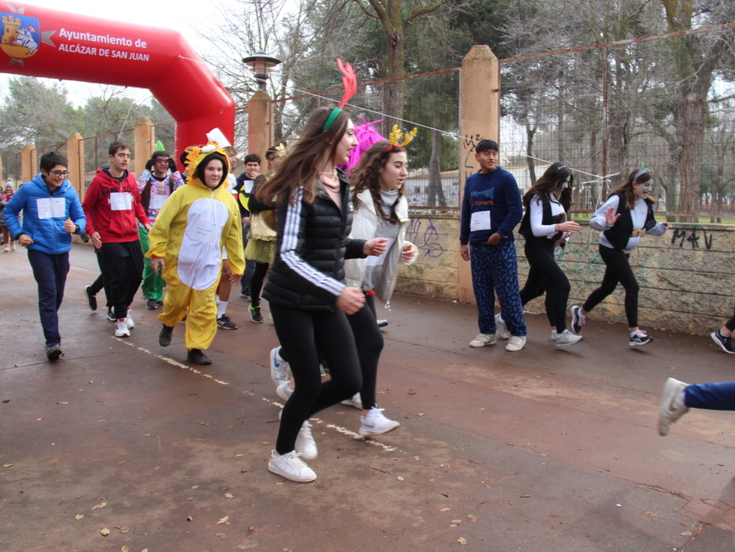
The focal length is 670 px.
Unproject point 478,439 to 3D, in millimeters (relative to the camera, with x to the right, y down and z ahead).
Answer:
(674, 995, 4036)

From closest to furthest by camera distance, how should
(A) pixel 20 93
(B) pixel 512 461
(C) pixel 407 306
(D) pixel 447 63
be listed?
(B) pixel 512 461 → (C) pixel 407 306 → (D) pixel 447 63 → (A) pixel 20 93

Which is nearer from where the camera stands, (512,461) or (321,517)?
(321,517)

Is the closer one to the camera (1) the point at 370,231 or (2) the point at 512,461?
(2) the point at 512,461

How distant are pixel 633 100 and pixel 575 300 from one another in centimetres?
238

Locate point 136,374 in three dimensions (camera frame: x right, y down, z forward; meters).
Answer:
(-1.91, 0.81, 5.57)

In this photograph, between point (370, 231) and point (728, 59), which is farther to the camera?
point (728, 59)

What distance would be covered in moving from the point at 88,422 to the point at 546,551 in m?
3.05

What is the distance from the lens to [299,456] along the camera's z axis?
3608mm

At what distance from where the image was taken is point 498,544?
2814mm

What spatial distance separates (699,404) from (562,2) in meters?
18.7

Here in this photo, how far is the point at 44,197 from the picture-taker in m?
6.10

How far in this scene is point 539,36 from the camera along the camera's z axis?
1993cm

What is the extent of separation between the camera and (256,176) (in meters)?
8.22

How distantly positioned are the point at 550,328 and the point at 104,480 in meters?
5.26

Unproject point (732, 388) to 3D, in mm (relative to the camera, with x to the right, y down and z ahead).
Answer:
(1816, 559, 3269)

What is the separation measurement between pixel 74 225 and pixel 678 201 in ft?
20.0

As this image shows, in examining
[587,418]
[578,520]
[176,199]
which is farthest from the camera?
[176,199]

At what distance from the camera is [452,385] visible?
5251mm

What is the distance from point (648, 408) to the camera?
4660 mm

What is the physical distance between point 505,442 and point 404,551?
4.61 ft

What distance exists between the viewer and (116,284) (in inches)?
275

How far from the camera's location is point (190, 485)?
342cm
